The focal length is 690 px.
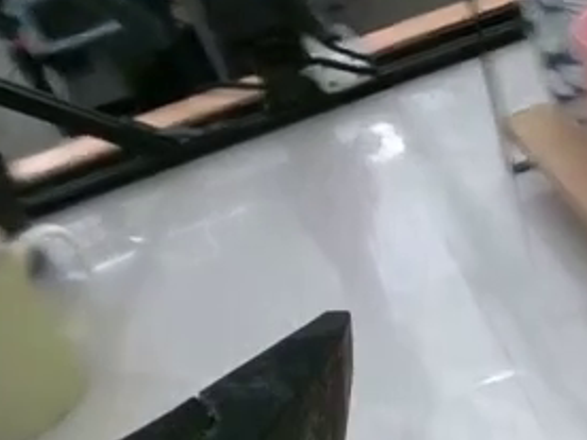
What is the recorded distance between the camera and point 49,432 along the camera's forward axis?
47.2 cm

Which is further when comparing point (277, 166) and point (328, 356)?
point (277, 166)

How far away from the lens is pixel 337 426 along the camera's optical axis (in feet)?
0.313

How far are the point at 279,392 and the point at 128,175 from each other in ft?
2.248

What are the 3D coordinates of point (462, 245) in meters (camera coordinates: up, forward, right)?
(-0.018, 0.463, 0.116)

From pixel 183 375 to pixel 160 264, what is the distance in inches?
5.67

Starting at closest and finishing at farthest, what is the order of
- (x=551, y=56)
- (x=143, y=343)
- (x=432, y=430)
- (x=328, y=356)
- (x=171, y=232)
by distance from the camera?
1. (x=328, y=356)
2. (x=432, y=430)
3. (x=551, y=56)
4. (x=143, y=343)
5. (x=171, y=232)

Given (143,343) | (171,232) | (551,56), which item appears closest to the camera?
(551,56)

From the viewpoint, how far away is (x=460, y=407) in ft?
1.170

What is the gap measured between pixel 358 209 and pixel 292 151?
14.6 cm

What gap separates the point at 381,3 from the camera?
3.395 m

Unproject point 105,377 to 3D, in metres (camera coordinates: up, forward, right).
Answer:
(-0.106, 0.495, -0.123)

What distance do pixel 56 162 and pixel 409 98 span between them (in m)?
0.400

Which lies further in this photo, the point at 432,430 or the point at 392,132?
the point at 392,132

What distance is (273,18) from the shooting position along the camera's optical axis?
658 mm

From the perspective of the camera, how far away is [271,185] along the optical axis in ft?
2.067

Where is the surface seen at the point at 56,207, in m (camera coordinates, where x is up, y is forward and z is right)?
(0.013, 0.752, -0.233)

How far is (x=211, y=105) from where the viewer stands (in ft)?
2.611

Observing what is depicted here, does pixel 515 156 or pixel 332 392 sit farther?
pixel 515 156

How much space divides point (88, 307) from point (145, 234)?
0.089 metres

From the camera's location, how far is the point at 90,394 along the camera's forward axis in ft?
1.595

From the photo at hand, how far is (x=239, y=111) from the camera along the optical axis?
0.758 m

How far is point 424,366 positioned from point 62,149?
1.962 feet
